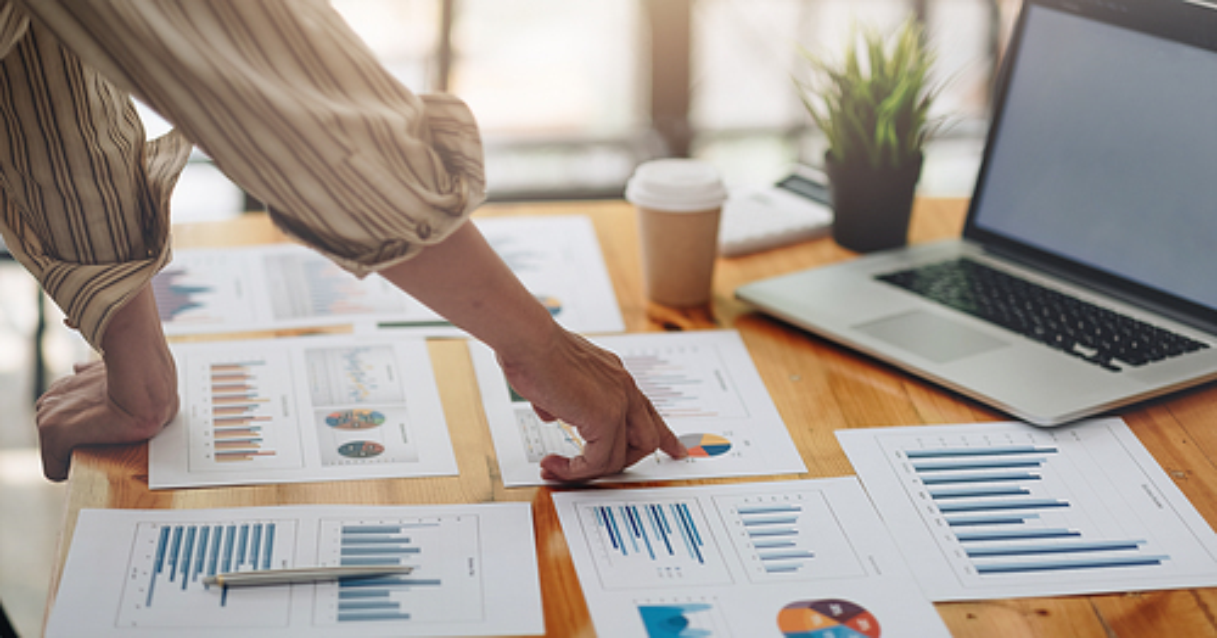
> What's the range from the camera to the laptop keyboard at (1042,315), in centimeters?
130 cm.
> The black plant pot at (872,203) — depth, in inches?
57 in.
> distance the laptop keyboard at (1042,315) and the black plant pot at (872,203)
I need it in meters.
0.21 m.
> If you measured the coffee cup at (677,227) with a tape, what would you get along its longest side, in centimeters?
12 cm.
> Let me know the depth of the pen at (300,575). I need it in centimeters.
103 cm.
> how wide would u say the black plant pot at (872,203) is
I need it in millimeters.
73 mm.
